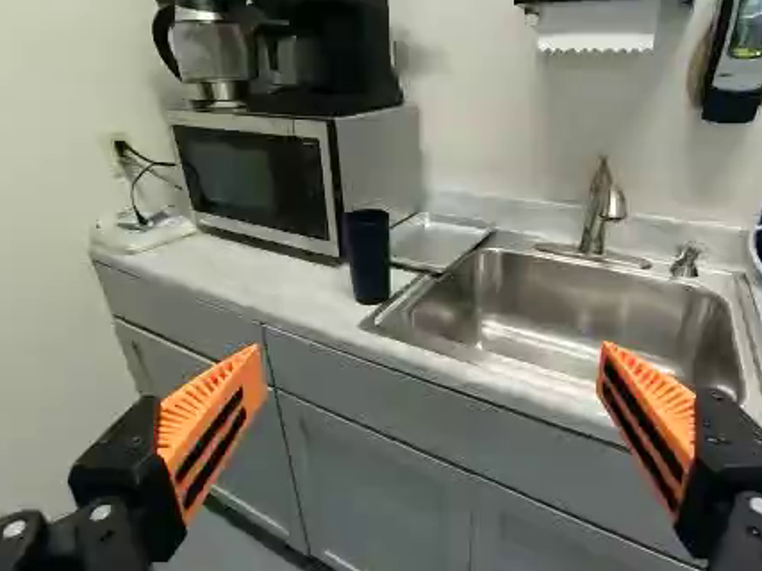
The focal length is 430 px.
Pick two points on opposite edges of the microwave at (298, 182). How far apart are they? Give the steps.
True size ≈ 56.5 cm
Endpoints: (186, 186), (422, 179)
Apparent size = √((422 − 186)² + (186 − 179)²) = 236 px
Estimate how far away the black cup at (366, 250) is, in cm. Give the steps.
True size ≈ 16.9 cm
Endpoints: (365, 209), (369, 304)
Apparent size = √((369 − 365)² + (304 − 209)²) = 95 px
Distance = focal length × true size / apparent size = 430 × 16.9 / 95 = 76.5 cm
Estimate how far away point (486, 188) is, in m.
1.104
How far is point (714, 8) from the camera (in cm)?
75.9
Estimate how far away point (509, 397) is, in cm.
57.6
